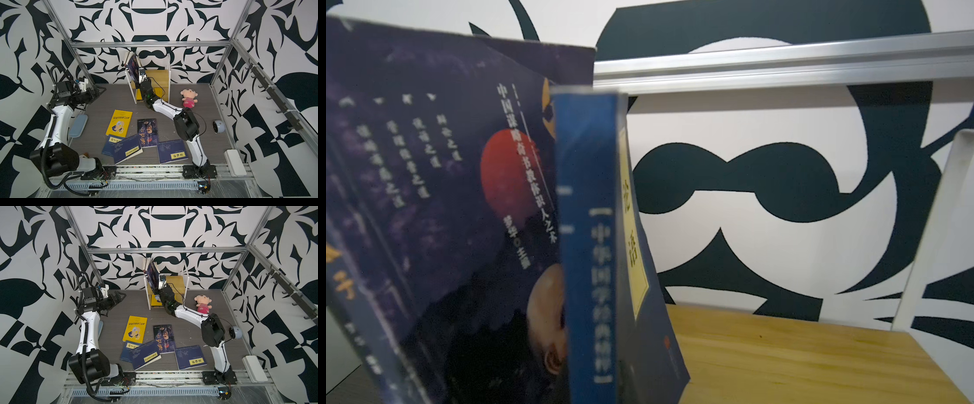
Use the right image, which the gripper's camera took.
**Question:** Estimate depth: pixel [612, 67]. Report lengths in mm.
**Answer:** 276 mm.

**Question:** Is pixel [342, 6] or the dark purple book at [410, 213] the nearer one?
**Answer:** The dark purple book at [410, 213].

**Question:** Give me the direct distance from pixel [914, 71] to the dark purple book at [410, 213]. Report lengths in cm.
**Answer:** 33.4 cm.

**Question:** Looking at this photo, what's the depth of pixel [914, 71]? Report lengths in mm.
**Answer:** 256 mm.

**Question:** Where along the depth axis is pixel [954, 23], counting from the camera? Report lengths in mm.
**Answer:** 271 mm.

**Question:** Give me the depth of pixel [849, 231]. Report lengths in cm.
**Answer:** 33.8 cm.

